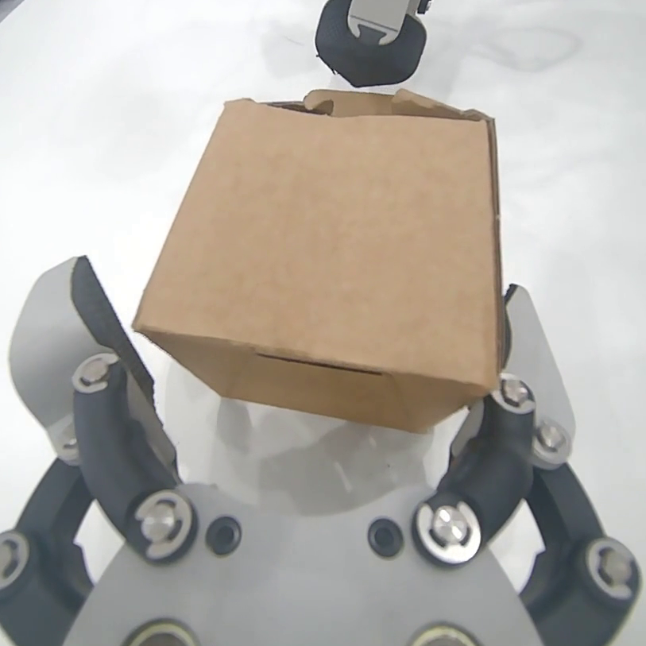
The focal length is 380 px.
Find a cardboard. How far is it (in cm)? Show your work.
Position in the image: (328, 266)
Endpoints: (176, 217), (501, 279)
Apparent size = sqrt((501 - 176)^2 + (279 - 217)^2) = 331 px
Physical size ≈ 8.0 cm
Distance = focal length * physical size / apparent size = 380 * 8.0 / 331 = 9.2 cm
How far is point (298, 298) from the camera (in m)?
0.082
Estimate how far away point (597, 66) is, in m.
0.242
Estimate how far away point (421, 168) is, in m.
0.101
